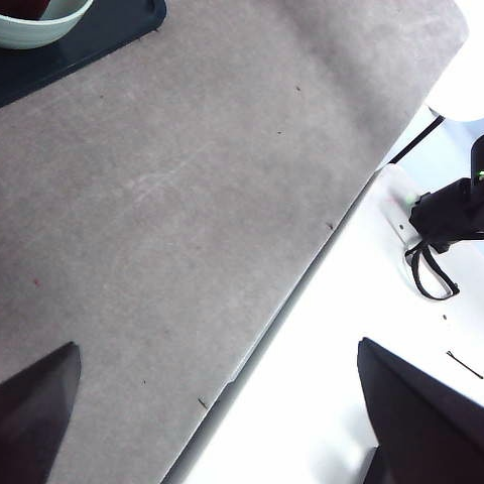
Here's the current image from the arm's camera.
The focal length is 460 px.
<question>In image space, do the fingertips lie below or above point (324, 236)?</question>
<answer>below</answer>
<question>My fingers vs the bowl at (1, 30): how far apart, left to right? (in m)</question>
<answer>left: 0.139</answer>
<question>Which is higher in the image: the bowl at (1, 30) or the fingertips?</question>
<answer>the bowl at (1, 30)</answer>
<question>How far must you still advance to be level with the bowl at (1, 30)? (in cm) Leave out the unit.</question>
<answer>21.4</answer>
